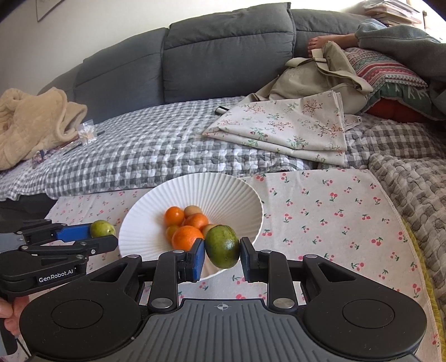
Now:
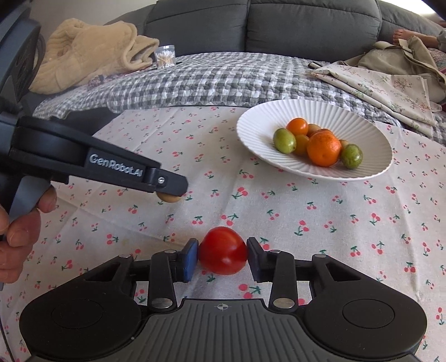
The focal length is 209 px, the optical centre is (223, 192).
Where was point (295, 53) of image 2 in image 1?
[210, 94]
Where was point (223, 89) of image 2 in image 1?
[126, 172]
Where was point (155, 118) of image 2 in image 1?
[79, 208]
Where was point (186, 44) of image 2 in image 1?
[111, 105]
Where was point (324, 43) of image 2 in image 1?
[236, 77]
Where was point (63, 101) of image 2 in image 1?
[13, 181]
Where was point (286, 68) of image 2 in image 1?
[187, 127]
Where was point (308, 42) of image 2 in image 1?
[220, 80]
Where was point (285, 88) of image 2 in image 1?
[177, 159]
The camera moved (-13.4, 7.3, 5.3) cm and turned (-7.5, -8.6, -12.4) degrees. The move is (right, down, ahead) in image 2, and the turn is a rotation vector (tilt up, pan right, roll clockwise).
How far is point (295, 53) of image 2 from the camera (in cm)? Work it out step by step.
Same point in image 1: (210, 94)
Lens distortion: too large to triangulate
Estimated depth ≈ 65.6 cm
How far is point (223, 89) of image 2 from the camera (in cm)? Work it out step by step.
Same point in image 1: (126, 172)
Lens distortion: too large to triangulate
Estimated depth ≈ 39.9 cm
